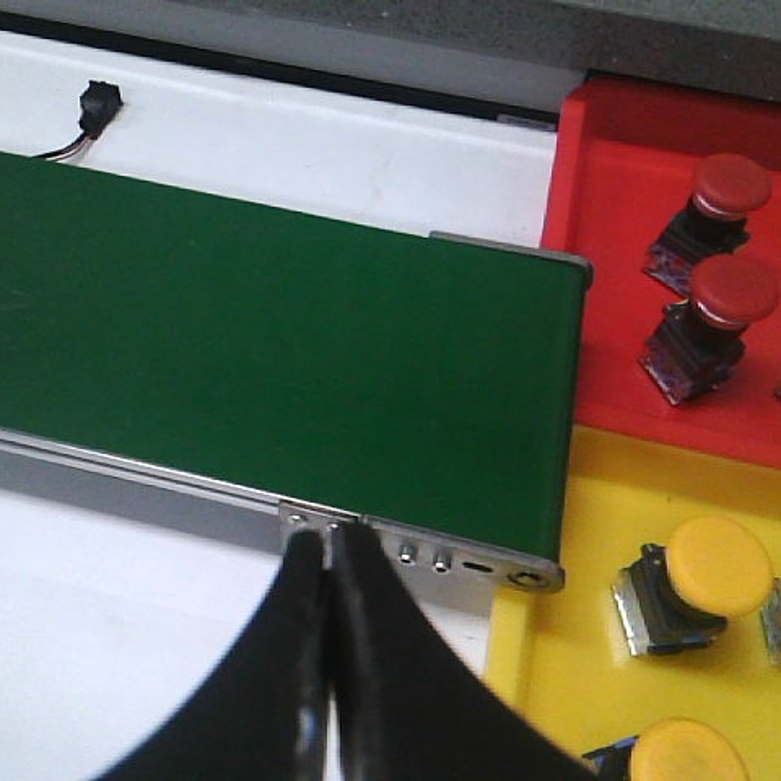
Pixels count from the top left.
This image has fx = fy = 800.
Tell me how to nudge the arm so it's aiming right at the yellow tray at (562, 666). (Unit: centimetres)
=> right: 9.7 centimeters and down: 16.9 centimeters
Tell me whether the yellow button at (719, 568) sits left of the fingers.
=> no
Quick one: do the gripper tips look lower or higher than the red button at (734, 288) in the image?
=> lower
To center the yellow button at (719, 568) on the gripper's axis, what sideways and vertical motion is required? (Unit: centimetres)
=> right: 13.8 centimeters and down: 9.8 centimeters
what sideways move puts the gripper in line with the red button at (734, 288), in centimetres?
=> right: 17.7 centimeters
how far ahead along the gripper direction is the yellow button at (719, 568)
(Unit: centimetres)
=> 15.2 centimeters
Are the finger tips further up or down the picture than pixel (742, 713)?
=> up
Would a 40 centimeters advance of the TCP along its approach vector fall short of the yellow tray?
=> no
